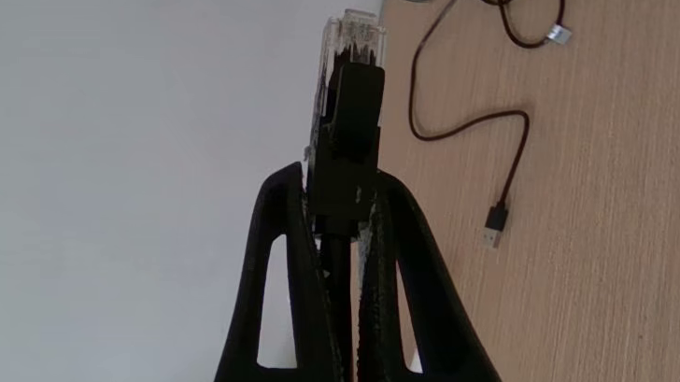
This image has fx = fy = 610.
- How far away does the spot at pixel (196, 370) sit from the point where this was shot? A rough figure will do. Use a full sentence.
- The camera sees the spot at pixel (196, 370) at a depth of 506 millimeters.
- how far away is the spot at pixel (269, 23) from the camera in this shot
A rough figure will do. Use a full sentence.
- The spot at pixel (269, 23) is at a depth of 584 millimeters.
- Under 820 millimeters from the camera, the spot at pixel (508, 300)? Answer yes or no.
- yes
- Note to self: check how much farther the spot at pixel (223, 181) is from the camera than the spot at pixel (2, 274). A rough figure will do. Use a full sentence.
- Along the optical axis, the spot at pixel (223, 181) is offset behind the spot at pixel (2, 274) by 116 millimeters.
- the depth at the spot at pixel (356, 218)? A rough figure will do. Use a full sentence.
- The spot at pixel (356, 218) is at a depth of 109 millimeters.
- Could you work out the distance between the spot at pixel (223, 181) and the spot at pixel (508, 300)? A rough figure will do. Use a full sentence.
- The actual distance between the spot at pixel (223, 181) and the spot at pixel (508, 300) is close to 260 millimeters.
